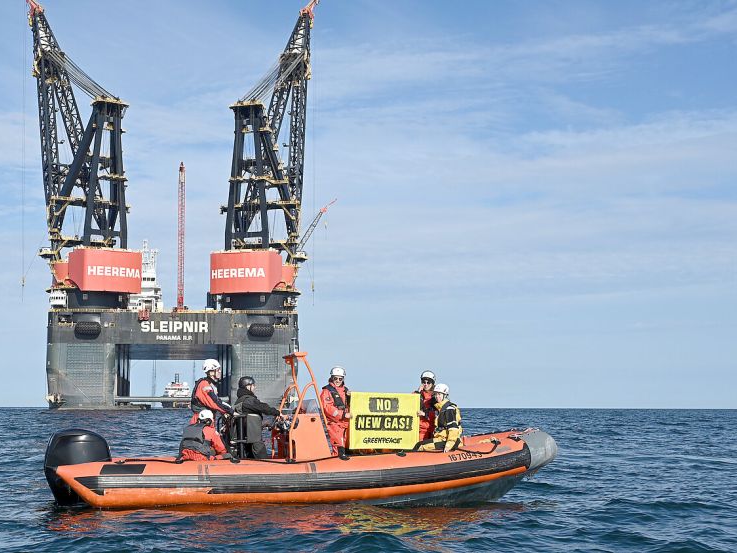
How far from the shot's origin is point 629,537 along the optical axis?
14.3m

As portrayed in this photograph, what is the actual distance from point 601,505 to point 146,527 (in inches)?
318

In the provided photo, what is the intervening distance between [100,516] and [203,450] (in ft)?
6.41

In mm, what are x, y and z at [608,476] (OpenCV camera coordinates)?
(5425, 4521, 22108)

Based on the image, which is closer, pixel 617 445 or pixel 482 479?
pixel 482 479

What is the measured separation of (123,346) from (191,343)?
6.58 meters

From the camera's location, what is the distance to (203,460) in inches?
613

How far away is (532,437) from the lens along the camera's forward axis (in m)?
18.4

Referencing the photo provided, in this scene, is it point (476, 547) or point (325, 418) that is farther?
point (325, 418)

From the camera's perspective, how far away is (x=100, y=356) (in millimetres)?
69418

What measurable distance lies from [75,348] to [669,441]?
152 ft

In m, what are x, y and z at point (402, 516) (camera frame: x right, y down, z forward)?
(0.53, 3.73, 15.26)

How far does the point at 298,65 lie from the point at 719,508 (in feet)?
221

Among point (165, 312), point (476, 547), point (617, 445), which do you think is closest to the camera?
point (476, 547)

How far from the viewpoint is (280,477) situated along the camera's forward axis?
1531 cm

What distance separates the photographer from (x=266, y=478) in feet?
50.1

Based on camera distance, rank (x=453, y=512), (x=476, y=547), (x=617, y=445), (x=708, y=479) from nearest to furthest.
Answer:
(x=476, y=547) < (x=453, y=512) < (x=708, y=479) < (x=617, y=445)

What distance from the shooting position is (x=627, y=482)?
824 inches

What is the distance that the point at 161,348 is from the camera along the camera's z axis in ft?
239

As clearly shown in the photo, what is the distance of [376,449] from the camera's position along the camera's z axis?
16610 mm

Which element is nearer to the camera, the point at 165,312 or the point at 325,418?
the point at 325,418

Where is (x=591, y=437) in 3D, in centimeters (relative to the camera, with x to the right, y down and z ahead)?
(866, 625, 3798)

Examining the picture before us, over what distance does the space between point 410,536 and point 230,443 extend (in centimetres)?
395
